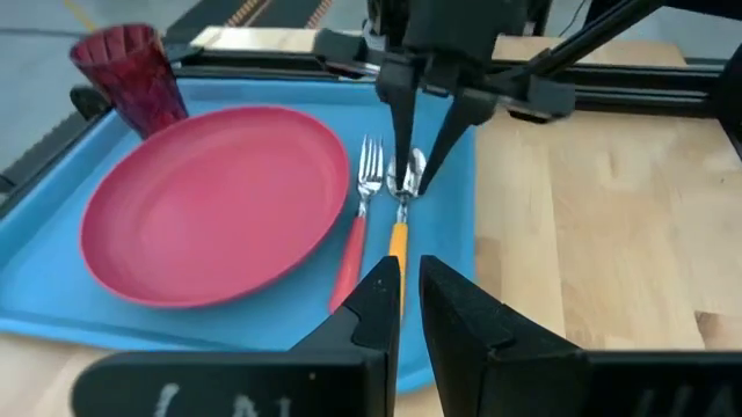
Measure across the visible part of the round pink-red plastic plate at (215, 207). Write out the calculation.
True size ≈ 24.4 cm
Opposite edges: (89, 269), (341, 143)
Apparent size = √((341 − 89)² + (269 − 143)²) = 282 px
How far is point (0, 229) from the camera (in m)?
0.358
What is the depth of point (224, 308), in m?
0.312
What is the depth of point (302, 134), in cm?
41.0
